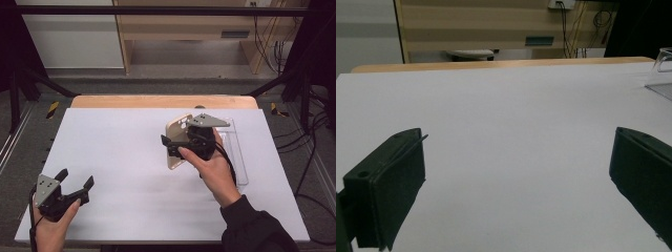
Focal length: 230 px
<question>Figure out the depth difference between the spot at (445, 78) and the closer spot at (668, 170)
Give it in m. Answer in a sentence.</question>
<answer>How much farther the spot at (445, 78) is than the spot at (668, 170) from the camera: 0.334 m.</answer>
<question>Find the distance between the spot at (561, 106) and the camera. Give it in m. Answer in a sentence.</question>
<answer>The z-distance from the camera to the spot at (561, 106) is 0.363 m.</answer>
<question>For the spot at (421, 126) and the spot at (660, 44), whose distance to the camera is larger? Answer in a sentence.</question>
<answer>Out of the spot at (421, 126) and the spot at (660, 44), the one further from the camera is the spot at (660, 44).</answer>
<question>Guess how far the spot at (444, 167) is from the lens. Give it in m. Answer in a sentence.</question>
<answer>The distance between the camera and the spot at (444, 167) comes out to 0.232 m.</answer>
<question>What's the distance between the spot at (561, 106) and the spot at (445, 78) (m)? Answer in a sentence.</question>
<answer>The straight-line distance between the spot at (561, 106) and the spot at (445, 78) is 0.208 m.</answer>
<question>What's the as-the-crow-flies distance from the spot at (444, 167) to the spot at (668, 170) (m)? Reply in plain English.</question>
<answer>Straight-line distance, the spot at (444, 167) to the spot at (668, 170): 0.196 m.</answer>
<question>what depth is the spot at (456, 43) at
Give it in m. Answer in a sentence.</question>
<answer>Seen from the camera, the spot at (456, 43) lies at a depth of 1.431 m.</answer>
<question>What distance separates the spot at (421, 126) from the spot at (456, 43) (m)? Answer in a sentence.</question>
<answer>The distance separating the spot at (421, 126) and the spot at (456, 43) is roughly 1.275 m.</answer>
